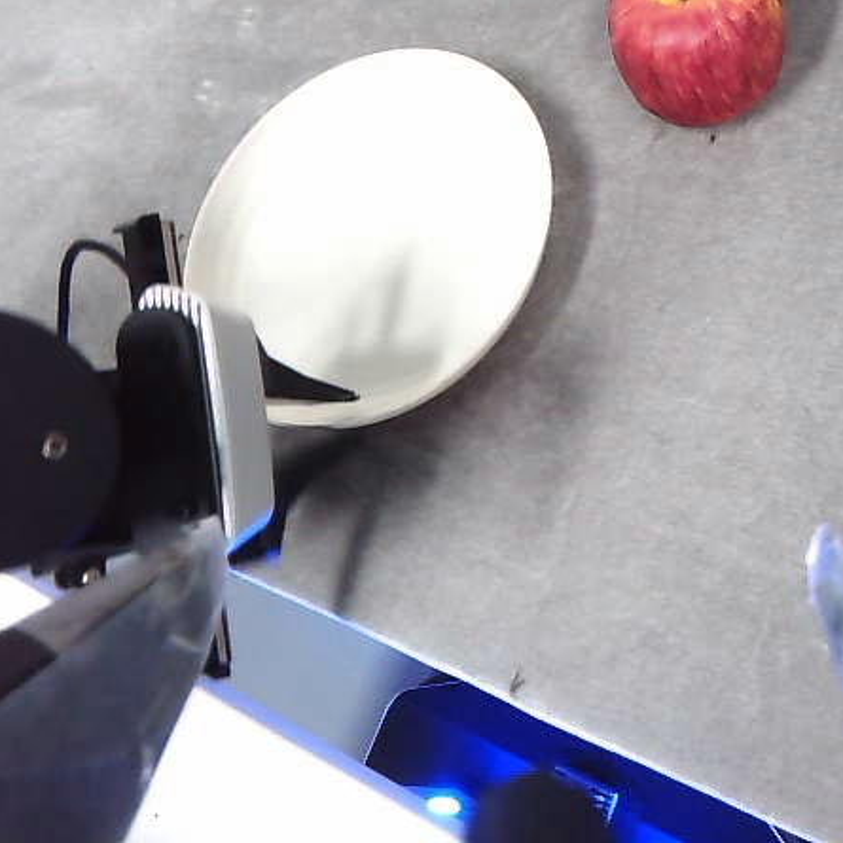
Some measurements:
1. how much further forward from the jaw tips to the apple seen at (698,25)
24.0 cm
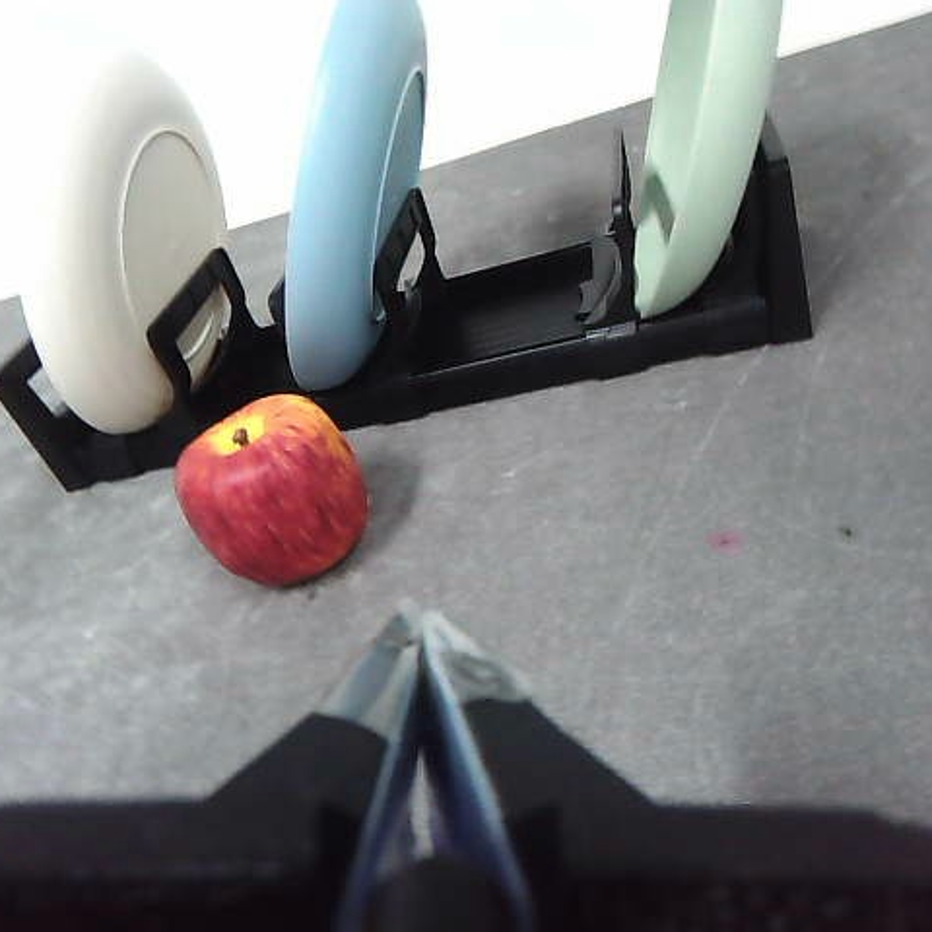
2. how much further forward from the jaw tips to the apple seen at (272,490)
18.2 cm
